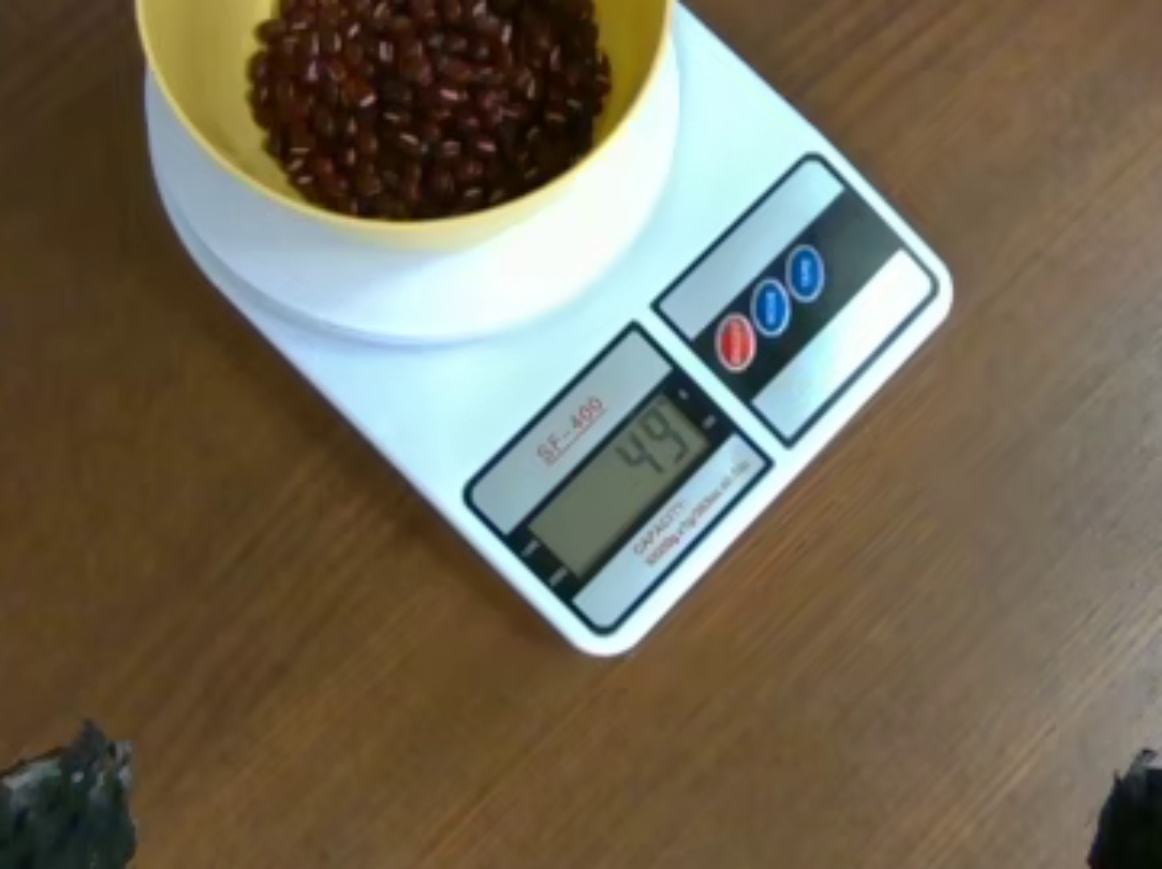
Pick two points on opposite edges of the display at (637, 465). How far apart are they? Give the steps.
Actual size ≈ 5.1 cm
Edges: (552, 551), (684, 419)
Size in the image = √((684 − 552)² + (551 − 419)²) = 187 px
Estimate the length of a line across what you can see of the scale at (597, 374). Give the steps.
Actual size ≈ 15.1 cm
Edges: (341, 413), (717, 43)
Size in the image = √((717 − 341)² + (413 − 43)²) = 528 px
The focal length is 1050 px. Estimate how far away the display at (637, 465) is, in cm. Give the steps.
Distance from the camera = focal length × actual size / size in the image = 1050 × 5.1 / 187 = 28.6 cm
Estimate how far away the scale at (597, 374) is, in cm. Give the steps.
Distance from the camera = focal length × actual size / size in the image = 1050 × 15.1 / 528 = 30.0 cm
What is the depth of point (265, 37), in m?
0.272
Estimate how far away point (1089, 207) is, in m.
0.328
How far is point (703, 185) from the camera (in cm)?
29.6
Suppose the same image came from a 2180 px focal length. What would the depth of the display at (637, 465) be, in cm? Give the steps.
Distance from the camera = focal length × actual size / size in the image = 2180 × 5.1 / 187 = 59.5 cm
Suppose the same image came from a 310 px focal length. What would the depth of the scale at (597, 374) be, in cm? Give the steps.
Distance from the camera = focal length × actual size / size in the image = 310 × 15.1 / 528 = 8.9 cm
